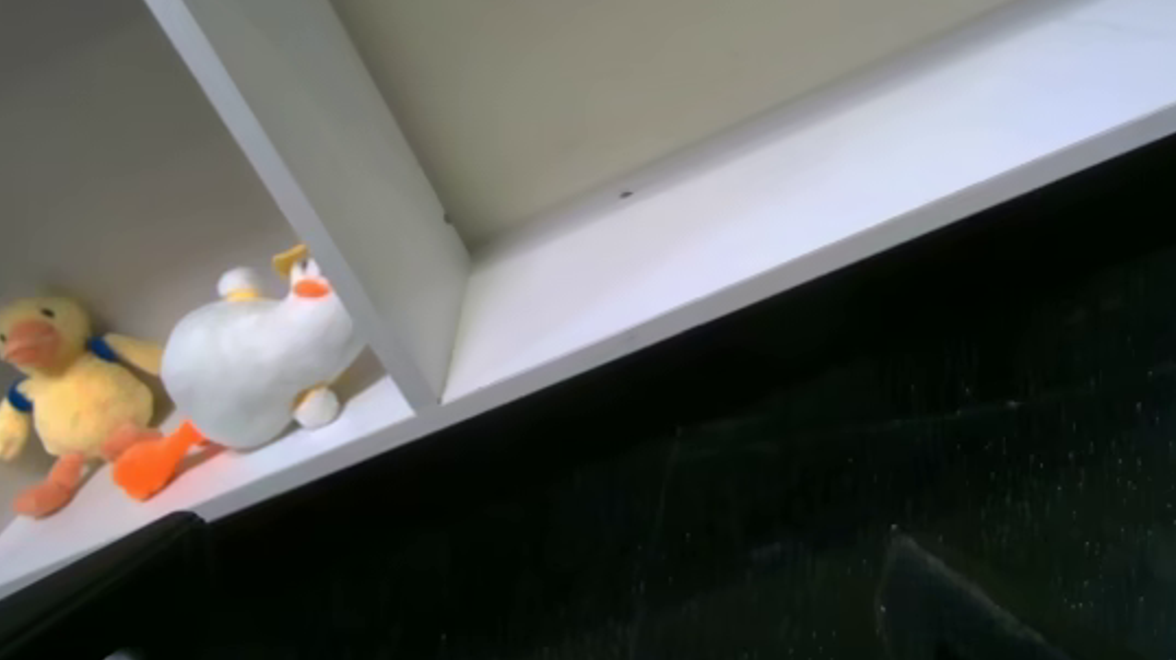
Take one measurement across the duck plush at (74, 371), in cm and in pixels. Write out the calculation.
True span: about 12.6 cm
Edge pixels: (72, 495), (76, 303)
Span in the image = sqrt((76 - 72)^2 + (495 - 303)^2) = 192 px
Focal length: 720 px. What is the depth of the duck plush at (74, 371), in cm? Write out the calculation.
Depth = focal length * true span / span in the image = 720 * 12.6 / 192 = 47.2 cm
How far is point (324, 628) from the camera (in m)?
0.379
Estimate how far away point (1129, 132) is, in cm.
28.3
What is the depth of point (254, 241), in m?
0.474
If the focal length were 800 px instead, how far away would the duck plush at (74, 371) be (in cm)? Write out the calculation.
Depth = focal length * true span / span in the image = 800 * 12.6 / 192 = 52.5 cm
